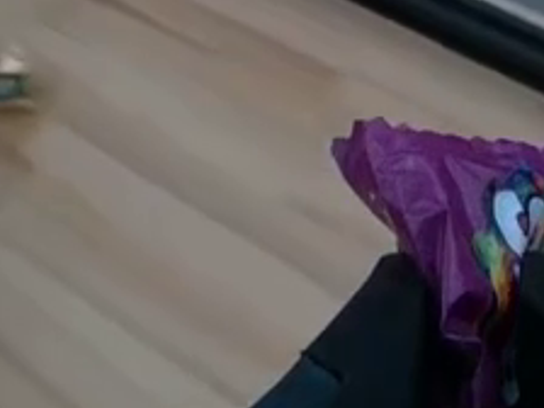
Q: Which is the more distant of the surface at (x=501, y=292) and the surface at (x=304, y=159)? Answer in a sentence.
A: Of the surface at (x=501, y=292) and the surface at (x=304, y=159), the camera is farther from the surface at (x=304, y=159).
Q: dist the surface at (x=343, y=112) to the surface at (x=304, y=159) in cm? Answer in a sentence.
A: Measured in 3D, the distance from the surface at (x=343, y=112) to the surface at (x=304, y=159) is 3.0 centimetres.
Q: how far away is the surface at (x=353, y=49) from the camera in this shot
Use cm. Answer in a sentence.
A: Relative to the camera, the surface at (x=353, y=49) sits at a depth of 37.7 centimetres.
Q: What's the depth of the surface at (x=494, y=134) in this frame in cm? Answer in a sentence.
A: The surface at (x=494, y=134) sits 34.1 centimetres from the camera.
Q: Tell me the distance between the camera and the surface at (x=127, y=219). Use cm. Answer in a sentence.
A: The range from the camera to the surface at (x=127, y=219) is 35.6 centimetres.
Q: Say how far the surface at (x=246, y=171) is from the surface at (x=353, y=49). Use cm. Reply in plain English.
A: Straight-line distance, the surface at (x=246, y=171) to the surface at (x=353, y=49): 8.1 centimetres.
